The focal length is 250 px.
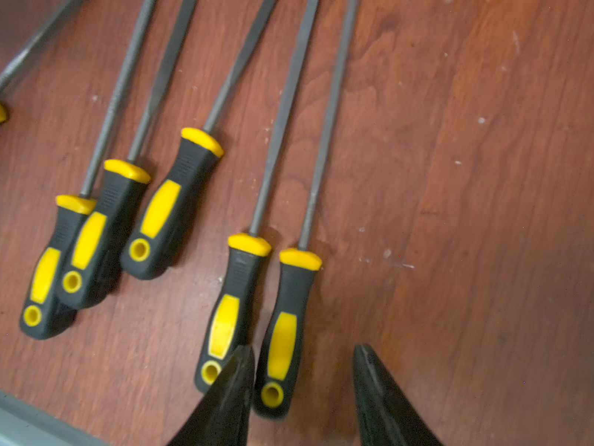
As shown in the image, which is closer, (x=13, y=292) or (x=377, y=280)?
(x=377, y=280)

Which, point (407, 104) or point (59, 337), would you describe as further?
point (59, 337)

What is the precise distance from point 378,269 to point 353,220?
0.072 feet

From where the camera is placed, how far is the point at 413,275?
0.101 m

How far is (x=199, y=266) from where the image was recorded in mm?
115

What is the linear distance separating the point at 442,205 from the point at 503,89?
0.051m

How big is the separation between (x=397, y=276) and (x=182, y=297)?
0.095m

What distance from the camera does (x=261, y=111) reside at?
11.2 cm

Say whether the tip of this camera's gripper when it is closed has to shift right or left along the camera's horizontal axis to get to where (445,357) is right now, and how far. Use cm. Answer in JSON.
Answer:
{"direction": "right", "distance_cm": 5.5}

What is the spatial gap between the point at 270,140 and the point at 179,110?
4.5cm

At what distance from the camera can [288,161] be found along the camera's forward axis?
11.0cm

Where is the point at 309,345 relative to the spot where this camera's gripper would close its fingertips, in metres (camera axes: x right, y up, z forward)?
(0.000, 0.001, 0.011)

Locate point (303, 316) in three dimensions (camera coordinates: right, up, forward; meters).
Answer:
(0.003, -0.034, 0.098)

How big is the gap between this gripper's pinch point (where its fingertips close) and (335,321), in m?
0.018

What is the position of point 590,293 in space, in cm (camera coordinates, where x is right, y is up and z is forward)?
(11.5, -2.6, 9.2)

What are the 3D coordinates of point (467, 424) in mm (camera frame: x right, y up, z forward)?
(69, -76, 97)

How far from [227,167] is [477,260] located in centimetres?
11.3

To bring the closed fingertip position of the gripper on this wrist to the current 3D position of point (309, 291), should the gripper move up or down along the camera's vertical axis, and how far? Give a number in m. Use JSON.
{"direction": "up", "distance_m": 0.024}

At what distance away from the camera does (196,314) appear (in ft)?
0.376

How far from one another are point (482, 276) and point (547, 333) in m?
0.032

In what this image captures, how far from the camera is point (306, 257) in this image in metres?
0.098

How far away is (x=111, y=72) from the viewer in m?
0.123

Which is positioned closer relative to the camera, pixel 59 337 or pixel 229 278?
pixel 229 278

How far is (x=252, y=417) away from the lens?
0.109 m

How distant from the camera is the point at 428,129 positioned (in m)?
0.102
